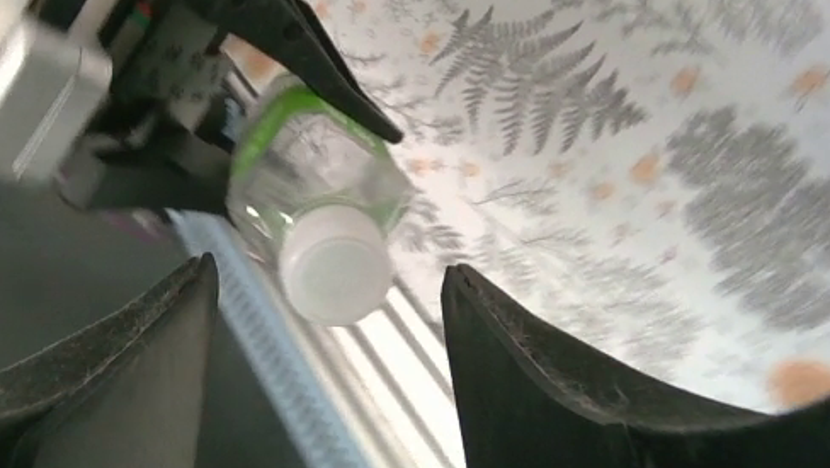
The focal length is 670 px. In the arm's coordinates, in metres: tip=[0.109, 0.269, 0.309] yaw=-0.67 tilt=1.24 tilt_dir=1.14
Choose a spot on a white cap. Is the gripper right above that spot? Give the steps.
White cap: pixel (335, 266)
Where the gripper would land: (632, 346)
Offset right in the image ~ -0.020 m
Offset up in the image ~ 0.008 m
Image right, in the arm's axes = (cos(yaw), sin(yaw)) = (cos(-0.67), sin(-0.67)) = (0.784, -0.621)
Image up, in the arm's axes = (-sin(yaw), cos(yaw)) = (0.621, 0.784)
Move = offset right * image right + offset up * image up = -0.020 * (0.784, -0.621) + 0.008 * (0.621, 0.784) = (-0.011, 0.019) m
Goal = tip + move = (0.109, 0.269) + (-0.011, 0.019) = (0.098, 0.288) m
Distance to move = sqrt((-0.011)**2 + 0.019**2) = 0.022 m
Lined up (within 0.02 m)? 0.022 >= 0.02, so no
